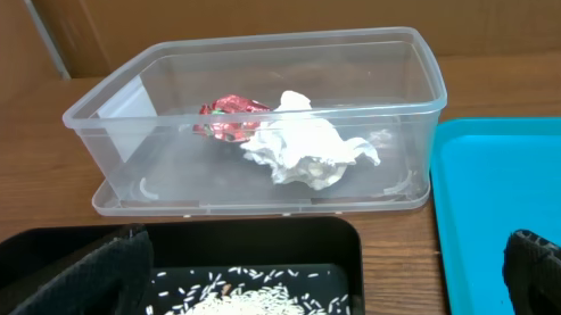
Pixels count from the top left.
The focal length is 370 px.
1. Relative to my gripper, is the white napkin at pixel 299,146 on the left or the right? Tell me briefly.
Pretty sure it's left.
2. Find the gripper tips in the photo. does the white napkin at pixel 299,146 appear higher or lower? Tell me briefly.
In the photo, the white napkin at pixel 299,146 appears higher than the gripper tips.
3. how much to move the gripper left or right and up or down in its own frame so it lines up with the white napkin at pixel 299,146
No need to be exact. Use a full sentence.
It's 0.02 m left and 0.08 m down in the gripper's frame.
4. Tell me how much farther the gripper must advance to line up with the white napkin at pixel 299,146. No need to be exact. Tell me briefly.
0.18 m forward.
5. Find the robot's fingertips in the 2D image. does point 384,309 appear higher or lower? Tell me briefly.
In the 2D image, point 384,309 appears lower than the robot's fingertips.
